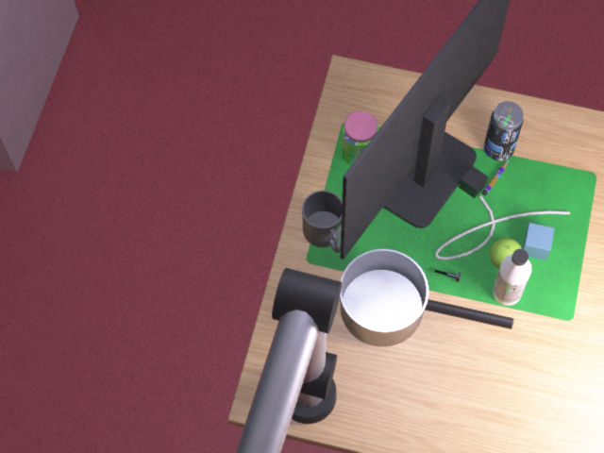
The camera's distance to the jar at (357, 134) comes out to 8.1ft.
In camera coordinates, the point at (442, 148) has a depth of 8.5ft.
The camera sees the monitor at (415, 135) at a depth of 7.7ft.
From the lens, the point at (369, 251) is about 7.8ft away.
The block at (473, 182) lies at roughly 8.2ft from the camera.
From the lens, the point at (387, 272) is about 8.1ft away.
The picture puts the point at (461, 163) at a depth of 8.4ft.
